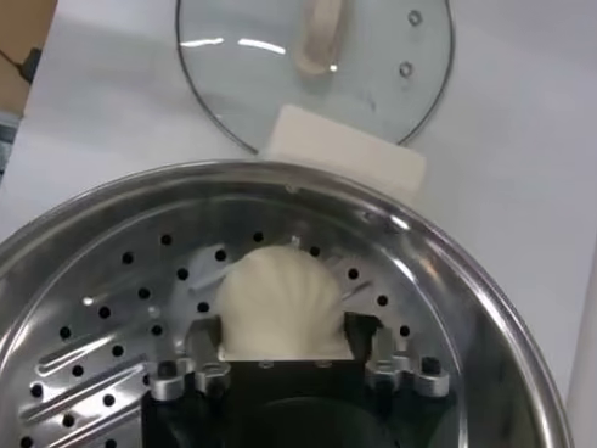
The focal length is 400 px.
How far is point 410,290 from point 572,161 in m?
0.318

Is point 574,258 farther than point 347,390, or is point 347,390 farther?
point 574,258

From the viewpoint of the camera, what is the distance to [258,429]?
0.129m

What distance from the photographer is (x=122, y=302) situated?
225 millimetres

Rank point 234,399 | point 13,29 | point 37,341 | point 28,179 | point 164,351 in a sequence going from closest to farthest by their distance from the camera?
point 234,399 < point 37,341 < point 164,351 < point 28,179 < point 13,29

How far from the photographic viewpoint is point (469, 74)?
43.0cm

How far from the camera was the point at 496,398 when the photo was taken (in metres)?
0.204

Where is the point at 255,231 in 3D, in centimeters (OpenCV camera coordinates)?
(-2.8, 0.5, 25.5)

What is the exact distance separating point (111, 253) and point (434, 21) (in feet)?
1.270

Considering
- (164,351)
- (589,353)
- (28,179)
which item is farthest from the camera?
(589,353)

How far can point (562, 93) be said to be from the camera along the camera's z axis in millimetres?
445

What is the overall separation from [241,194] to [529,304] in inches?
13.24

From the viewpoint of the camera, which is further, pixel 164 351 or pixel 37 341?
pixel 164 351

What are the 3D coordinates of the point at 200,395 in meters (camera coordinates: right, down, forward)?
(-0.036, 0.062, 0.143)

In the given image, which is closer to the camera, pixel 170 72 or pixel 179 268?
pixel 179 268

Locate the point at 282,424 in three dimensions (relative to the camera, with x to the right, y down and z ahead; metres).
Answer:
(-0.005, 0.066, 0.131)

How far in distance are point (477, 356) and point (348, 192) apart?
10.8cm

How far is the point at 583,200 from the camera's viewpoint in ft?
1.437

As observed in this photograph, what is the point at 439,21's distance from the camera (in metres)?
0.422

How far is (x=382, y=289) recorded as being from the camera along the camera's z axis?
252 millimetres

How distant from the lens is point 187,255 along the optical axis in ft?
0.809

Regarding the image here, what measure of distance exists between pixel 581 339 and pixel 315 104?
360 millimetres

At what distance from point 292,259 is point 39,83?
32.7 centimetres
